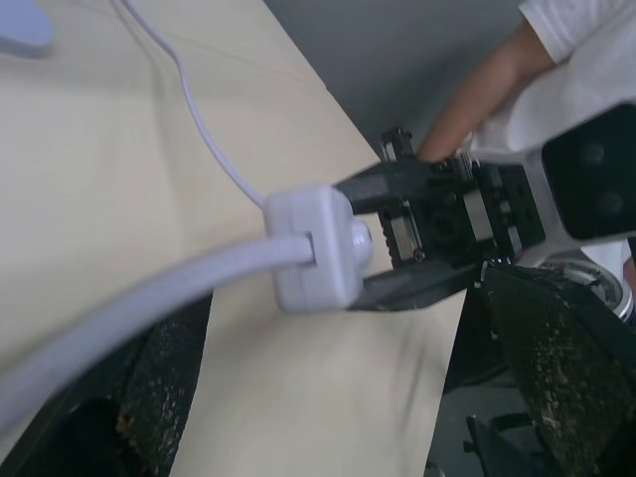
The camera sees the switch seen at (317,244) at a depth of 8 cm.
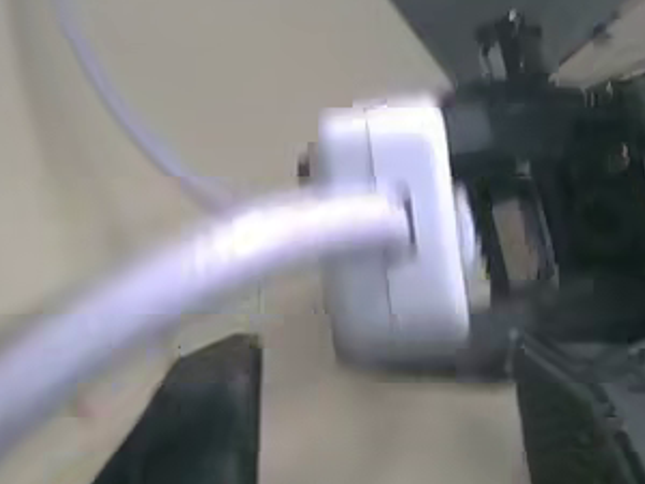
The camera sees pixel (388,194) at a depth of 10 cm.
